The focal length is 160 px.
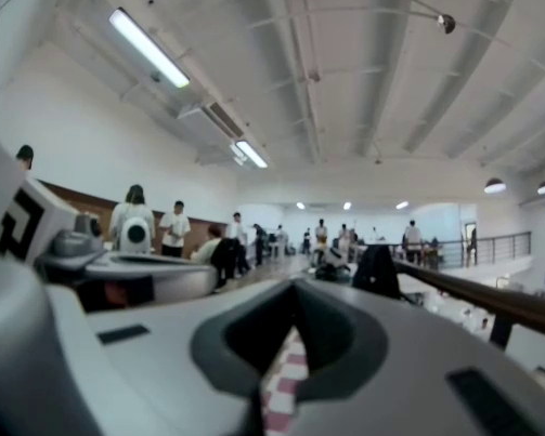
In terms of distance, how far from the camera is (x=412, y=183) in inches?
137.35

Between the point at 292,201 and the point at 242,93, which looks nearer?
the point at 242,93

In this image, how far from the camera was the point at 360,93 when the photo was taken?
209.0 cm

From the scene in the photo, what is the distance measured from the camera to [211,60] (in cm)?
167.2

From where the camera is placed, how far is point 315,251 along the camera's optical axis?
187.4cm

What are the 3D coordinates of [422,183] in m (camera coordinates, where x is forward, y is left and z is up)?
(3.364, -4.116, 0.890)

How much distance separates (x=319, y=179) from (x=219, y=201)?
2.951 metres

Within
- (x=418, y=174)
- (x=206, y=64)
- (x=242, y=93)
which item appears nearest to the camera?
(x=206, y=64)

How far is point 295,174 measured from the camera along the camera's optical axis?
4665 mm

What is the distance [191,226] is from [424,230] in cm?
656.1

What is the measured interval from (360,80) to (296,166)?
2960 mm

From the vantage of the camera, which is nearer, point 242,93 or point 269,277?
point 242,93

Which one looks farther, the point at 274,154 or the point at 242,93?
the point at 274,154

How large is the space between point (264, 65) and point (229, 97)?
0.901 meters

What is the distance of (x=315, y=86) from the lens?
81.66 inches

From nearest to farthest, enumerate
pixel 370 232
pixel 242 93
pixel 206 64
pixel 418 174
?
pixel 206 64, pixel 242 93, pixel 418 174, pixel 370 232

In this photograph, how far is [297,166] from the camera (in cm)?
464.1

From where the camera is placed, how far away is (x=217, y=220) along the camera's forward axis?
15.180 ft

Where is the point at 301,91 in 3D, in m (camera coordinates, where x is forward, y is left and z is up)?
(2.077, -0.410, 1.966)

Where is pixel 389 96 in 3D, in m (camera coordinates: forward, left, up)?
(1.786, -1.828, 1.927)

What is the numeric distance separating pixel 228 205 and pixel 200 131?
275.7 centimetres

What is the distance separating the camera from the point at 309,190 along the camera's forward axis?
4528mm

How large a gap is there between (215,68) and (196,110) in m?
0.722
